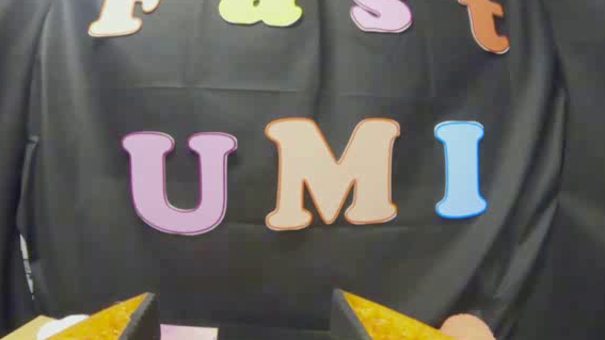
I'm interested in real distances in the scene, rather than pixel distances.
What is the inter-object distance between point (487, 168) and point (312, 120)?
1.847 feet

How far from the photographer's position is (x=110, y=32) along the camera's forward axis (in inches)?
34.44

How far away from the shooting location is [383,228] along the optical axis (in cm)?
93.7

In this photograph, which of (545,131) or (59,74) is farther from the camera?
(545,131)

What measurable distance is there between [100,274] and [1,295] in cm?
33.2

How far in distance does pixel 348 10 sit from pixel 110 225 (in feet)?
3.32

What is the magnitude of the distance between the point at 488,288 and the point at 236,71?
3.471ft

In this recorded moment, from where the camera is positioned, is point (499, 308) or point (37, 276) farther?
point (499, 308)

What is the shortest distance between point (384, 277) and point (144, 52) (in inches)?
39.76

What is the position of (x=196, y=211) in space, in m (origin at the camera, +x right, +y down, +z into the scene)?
(-0.278, 0.128, 0.893)

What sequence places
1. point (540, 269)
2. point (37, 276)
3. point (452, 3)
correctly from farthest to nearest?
point (452, 3), point (540, 269), point (37, 276)

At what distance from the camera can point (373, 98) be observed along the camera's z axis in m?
0.95

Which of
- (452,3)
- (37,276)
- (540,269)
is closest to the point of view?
(37,276)

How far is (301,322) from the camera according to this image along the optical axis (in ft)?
3.00

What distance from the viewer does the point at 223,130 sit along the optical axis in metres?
0.90

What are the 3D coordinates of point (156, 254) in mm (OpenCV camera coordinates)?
(-396, 271, 880)

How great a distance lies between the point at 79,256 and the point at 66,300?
0.18 meters

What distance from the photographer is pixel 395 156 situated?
945 millimetres

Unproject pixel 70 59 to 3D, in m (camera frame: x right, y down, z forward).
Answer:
(-0.692, -0.390, 0.843)

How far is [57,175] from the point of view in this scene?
828 millimetres

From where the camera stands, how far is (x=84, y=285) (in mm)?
827

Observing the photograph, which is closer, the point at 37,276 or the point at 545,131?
the point at 37,276

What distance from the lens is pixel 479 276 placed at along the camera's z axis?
93.3 cm
